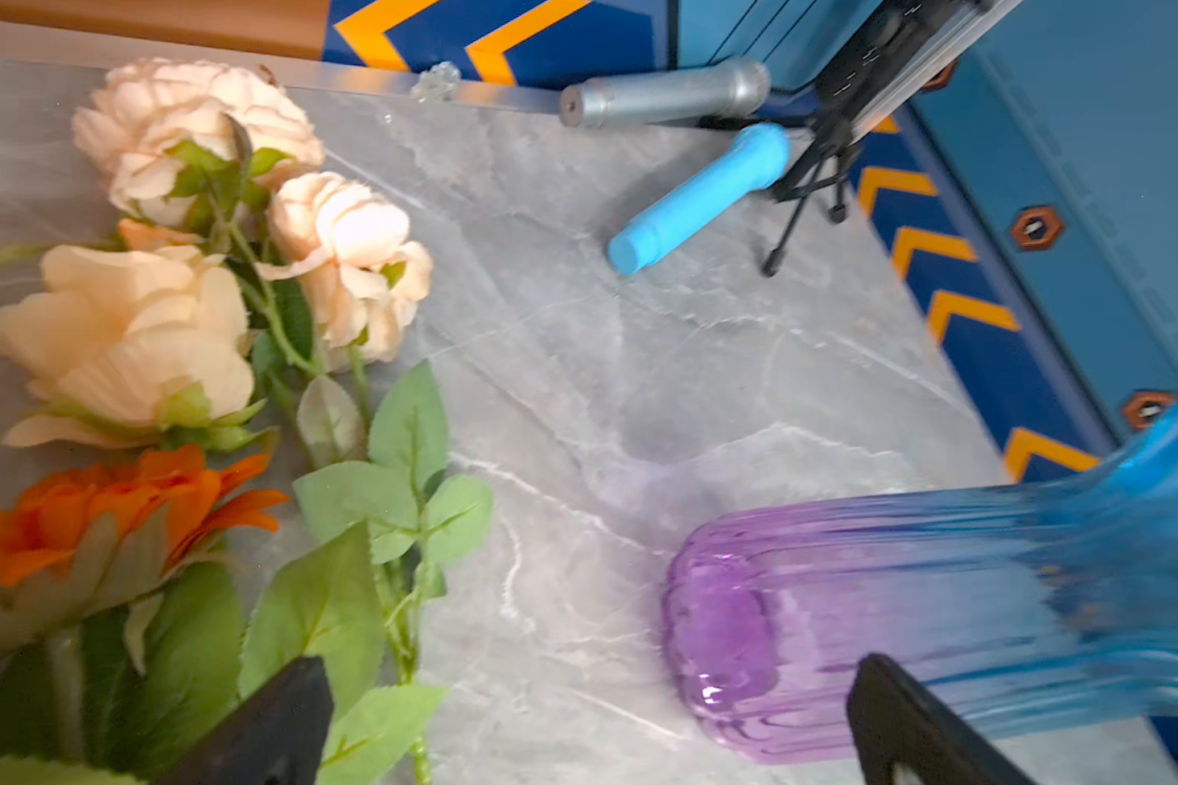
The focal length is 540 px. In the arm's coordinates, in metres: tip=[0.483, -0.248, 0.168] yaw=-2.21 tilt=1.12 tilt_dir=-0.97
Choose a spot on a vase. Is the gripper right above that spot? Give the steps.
Vase: pixel (1171, 582)
Where the gripper would land: (406, 705)
Error right in the picture ≈ 0.131 m
Error up in the picture ≈ 0.021 m
Picture right, in the arm's axes = (cos(yaw), sin(yaw)) = (cos(-2.21), sin(-2.21)) = (-0.597, -0.803)
Picture up, in the arm's axes = (-sin(yaw), cos(yaw)) = (0.803, -0.597)
Move = error right × picture right + error up × picture up = 0.131 × (-0.597, -0.803) + 0.021 × (0.803, -0.597) = (-0.061, -0.118) m
Goal = tip + move = (0.483, -0.248) + (-0.061, -0.118) = (0.422, -0.366) m
Distance to move = √((-0.061)² + (-0.118)²) = 0.133 m
Lined up (within 0.02 m)? 0.133 ≥ 0.02, so no
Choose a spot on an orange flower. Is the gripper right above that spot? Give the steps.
Orange flower: pixel (2, 556)
Where the gripper would land: (406, 705)
Error right in the picture ≈ -0.100 m
Error up in the picture ≈ 0.023 m
Picture right, in the arm's axes = (cos(yaw), sin(yaw)) = (cos(-2.21), sin(-2.21)) = (-0.597, -0.803)
Picture up, in the arm's axes = (-sin(yaw), cos(yaw)) = (0.803, -0.597)
Move = error right × picture right + error up × picture up = -0.100 × (-0.597, -0.803) + 0.023 × (0.803, -0.597) = (0.078, 0.067) m
Goal = tip + move = (0.483, -0.248) + (0.078, 0.067) = (0.561, -0.181) m
Distance to move = √(0.078² + 0.067²) = 0.103 m
Lined up (within 0.02 m)? 0.103 ≥ 0.02, so no
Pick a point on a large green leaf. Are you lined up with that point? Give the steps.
Large green leaf: pixel (409, 432)
Where the gripper would land: (406, 705)
Error right in the picture ≈ -0.014 m
Error up in the picture ≈ 0.089 m
Picture right, in the arm's axes = (cos(yaw), sin(yaw)) = (cos(-2.21), sin(-2.21)) = (-0.597, -0.803)
Picture up, in the arm's axes = (-sin(yaw), cos(yaw)) = (0.803, -0.597)
Move = error right × picture right + error up × picture up = -0.014 × (-0.597, -0.803) + 0.089 × (0.803, -0.597) = (0.080, -0.042) m
Goal = tip + move = (0.483, -0.248) + (0.080, -0.042) = (0.563, -0.290) m
Distance to move = √(0.080² + (-0.042)²) = 0.090 m
Lined up (within 0.02 m)? 0.090 ≥ 0.02, so no
